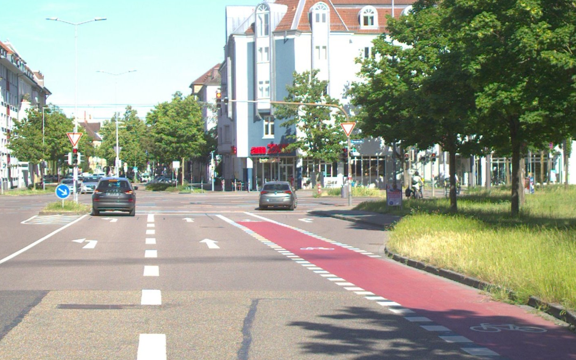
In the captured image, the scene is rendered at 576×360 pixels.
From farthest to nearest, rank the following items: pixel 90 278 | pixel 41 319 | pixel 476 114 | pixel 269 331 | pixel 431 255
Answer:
pixel 476 114 → pixel 431 255 → pixel 90 278 → pixel 41 319 → pixel 269 331

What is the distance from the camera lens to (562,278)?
1747cm

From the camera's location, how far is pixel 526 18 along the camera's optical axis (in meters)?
37.8

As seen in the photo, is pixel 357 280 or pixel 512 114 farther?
pixel 512 114

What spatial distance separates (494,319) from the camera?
15.6 metres

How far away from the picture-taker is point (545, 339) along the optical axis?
13610 mm

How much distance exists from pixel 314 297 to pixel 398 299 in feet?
3.62

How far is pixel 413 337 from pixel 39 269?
1113 centimetres

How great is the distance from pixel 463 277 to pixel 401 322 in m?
7.59

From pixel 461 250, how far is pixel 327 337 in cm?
1052

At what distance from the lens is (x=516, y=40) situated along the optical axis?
1424 inches

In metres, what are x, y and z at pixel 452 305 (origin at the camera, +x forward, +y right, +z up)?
(17.39, 2.06, -1.55)

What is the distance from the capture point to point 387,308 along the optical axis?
1673 centimetres

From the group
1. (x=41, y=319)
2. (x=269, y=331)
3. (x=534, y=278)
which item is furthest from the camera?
(x=534, y=278)

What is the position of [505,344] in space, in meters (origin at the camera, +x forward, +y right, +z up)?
(13.16, 2.06, -1.54)

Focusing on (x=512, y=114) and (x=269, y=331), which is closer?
(x=269, y=331)

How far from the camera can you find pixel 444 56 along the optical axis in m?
44.7

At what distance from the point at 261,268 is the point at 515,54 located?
15.0m

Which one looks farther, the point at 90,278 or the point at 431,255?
the point at 431,255

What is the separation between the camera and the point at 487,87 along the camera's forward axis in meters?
42.5

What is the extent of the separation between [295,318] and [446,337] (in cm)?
237

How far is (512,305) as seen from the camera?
17.4 metres

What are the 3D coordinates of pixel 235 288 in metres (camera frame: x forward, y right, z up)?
(19.74, -0.75, -1.53)
